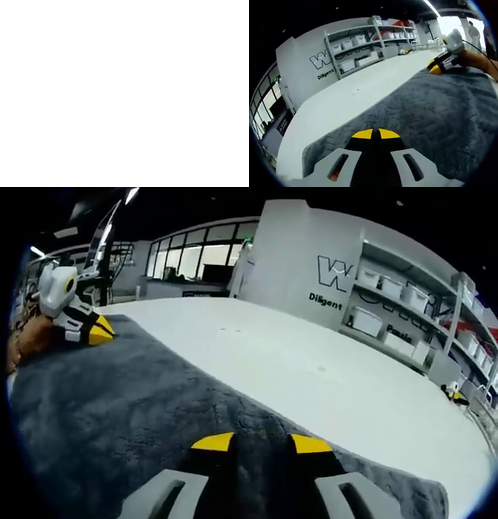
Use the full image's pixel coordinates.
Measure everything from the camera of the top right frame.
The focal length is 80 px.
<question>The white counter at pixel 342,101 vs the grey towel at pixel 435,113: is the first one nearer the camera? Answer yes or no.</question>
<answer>No.</answer>
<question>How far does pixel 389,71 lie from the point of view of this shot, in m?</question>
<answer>Approx. 0.434 m.</answer>
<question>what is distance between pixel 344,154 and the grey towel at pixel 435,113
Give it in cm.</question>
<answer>Approx. 14.1 cm.</answer>
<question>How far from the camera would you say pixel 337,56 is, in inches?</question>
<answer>Approx. 85.1 in.</answer>
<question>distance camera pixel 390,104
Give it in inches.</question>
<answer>Approx. 6.6 in.</answer>
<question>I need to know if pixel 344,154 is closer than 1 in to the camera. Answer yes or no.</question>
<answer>No.</answer>
